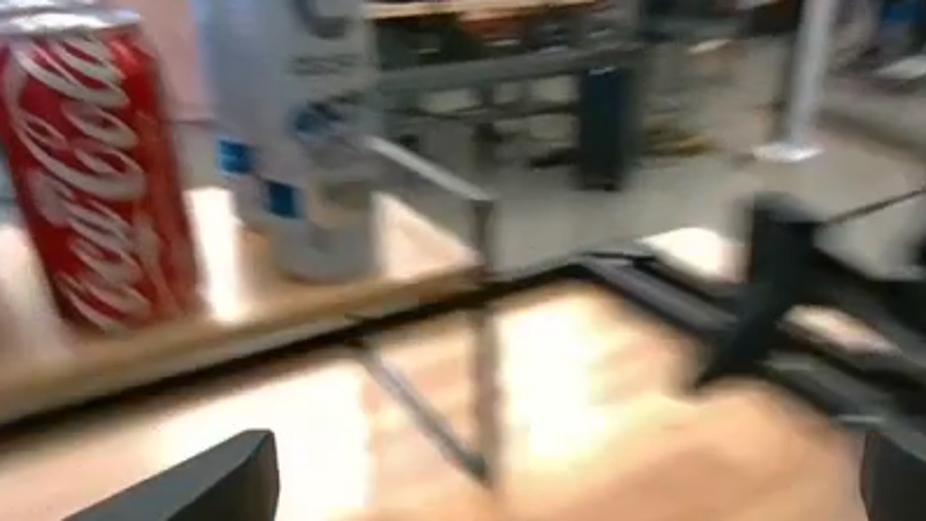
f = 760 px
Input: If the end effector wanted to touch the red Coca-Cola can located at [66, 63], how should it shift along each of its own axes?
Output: Left: 164 mm, up: 56 mm, forward: 186 mm
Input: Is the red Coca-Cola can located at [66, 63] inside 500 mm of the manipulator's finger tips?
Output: Yes
